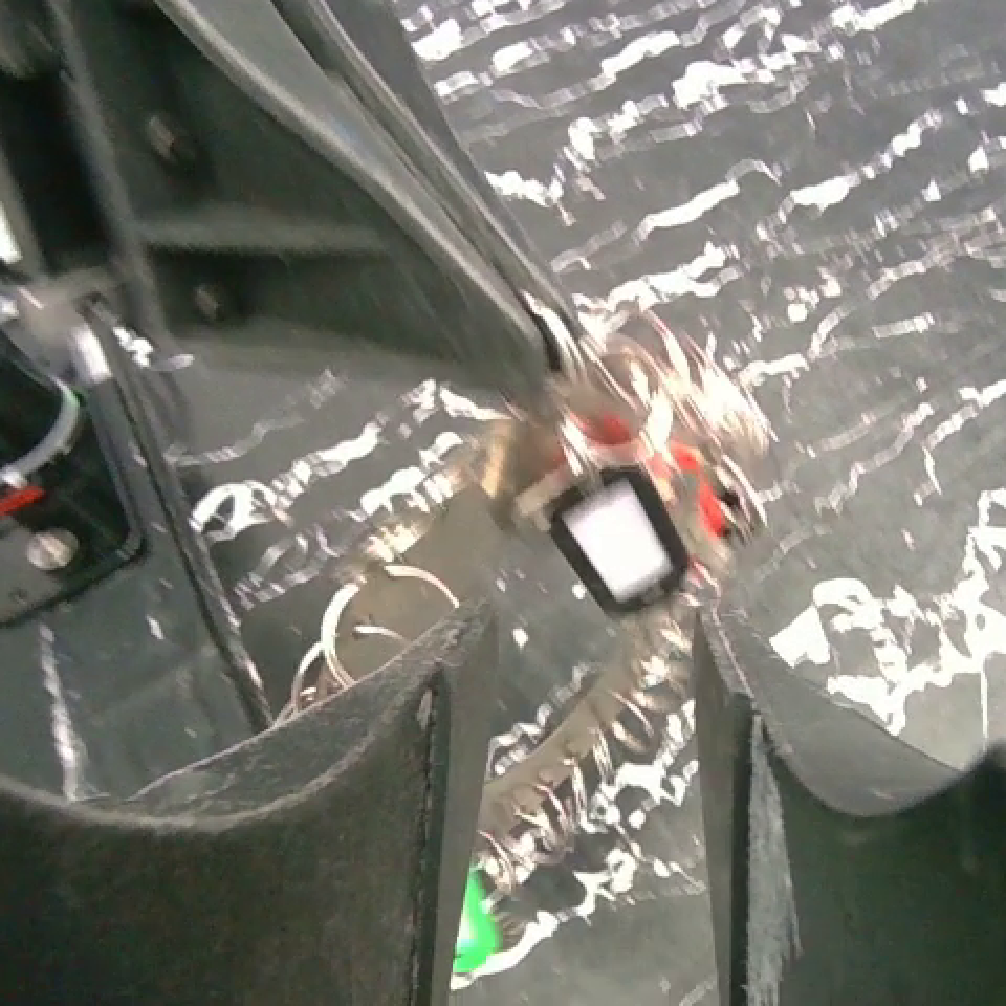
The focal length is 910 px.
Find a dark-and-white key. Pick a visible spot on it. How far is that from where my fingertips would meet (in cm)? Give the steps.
Where the fingertips would meet: at (590, 620), depth ≈ 14.9 cm
Dark-and-white key: at (619, 541), depth ≈ 16.4 cm
Ahead = object depth - fingertip depth = 16.4 - 14.9 = 1.5 cm
Right of the fingertips ≈ 0.4 cm
Down from the fingertips ≈ -1.2 cm
Straight-line distance = √(ahead² + right² + down²) = √(1.5² + 0.4² + (-1.2)²) = 2.0 cm
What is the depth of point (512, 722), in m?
0.33
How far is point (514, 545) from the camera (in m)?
0.38
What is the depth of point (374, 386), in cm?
43.6
